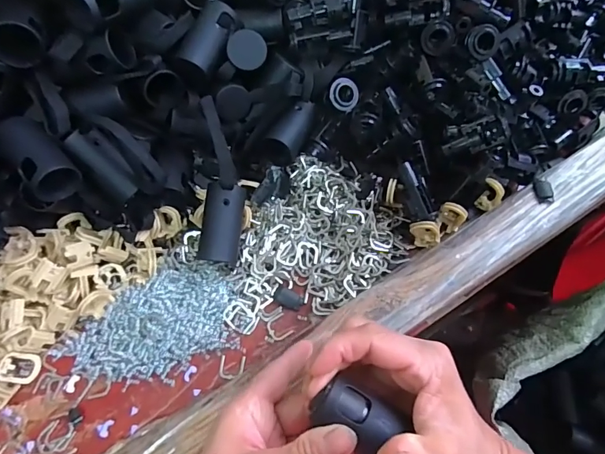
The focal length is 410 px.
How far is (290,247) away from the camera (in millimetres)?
345

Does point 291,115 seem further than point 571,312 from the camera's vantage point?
No

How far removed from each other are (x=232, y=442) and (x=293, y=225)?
6.86 inches

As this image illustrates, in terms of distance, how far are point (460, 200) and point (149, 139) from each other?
0.883ft

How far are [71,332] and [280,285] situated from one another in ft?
0.556

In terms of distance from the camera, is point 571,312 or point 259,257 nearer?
point 259,257

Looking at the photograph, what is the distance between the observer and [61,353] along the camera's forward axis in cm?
33.5

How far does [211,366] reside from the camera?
12.67 inches

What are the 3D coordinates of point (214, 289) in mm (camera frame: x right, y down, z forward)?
(-70, 50, 335)

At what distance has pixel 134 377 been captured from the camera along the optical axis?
0.320 meters

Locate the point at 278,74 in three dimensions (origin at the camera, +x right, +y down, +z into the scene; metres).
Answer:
(-0.019, -0.128, 0.342)

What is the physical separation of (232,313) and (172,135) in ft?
0.503

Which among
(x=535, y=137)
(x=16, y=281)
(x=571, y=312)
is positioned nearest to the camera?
(x=16, y=281)

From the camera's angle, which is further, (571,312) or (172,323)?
(571,312)

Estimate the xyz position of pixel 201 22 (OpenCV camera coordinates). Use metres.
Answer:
(-0.079, -0.161, 0.324)

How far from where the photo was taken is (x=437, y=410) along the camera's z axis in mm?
203

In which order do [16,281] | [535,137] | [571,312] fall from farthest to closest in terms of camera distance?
1. [571,312]
2. [535,137]
3. [16,281]

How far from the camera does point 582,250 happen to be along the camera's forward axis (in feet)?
2.376

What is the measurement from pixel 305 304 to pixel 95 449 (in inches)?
7.01

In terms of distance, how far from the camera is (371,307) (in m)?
0.315

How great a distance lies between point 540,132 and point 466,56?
98 millimetres

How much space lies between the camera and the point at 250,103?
1.135 ft

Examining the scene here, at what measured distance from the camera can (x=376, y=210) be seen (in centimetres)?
35.0
